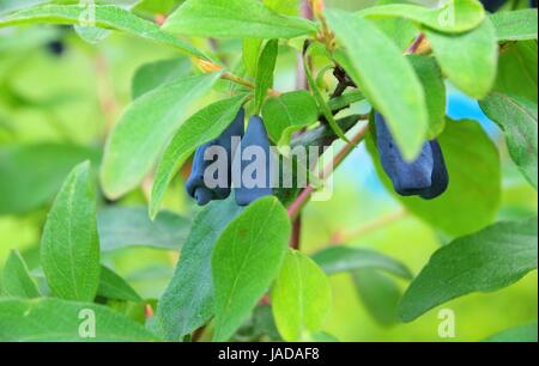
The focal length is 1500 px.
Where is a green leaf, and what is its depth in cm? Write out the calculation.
Position in the image: (386, 83)
Edges: (339, 11), (422, 144)
Size in pixels = √((422 − 339)² + (144 − 11)²) = 157 px
Real size ≈ 3.1 cm
Depth = focal length × real size ÷ size in pixels = 1500 × 3.1 ÷ 157 = 29.6 cm
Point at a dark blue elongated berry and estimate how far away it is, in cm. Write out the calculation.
Position in the image: (203, 164)
Edges: (197, 202), (242, 108)
Size in pixels = √((242 − 197)² + (202 − 108)²) = 104 px
Real size ≈ 2.5 cm
Depth = focal length × real size ÷ size in pixels = 1500 × 2.5 ÷ 104 = 36.1 cm
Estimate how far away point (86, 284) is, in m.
0.363
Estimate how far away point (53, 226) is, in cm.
36.5
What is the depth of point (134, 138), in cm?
31.0
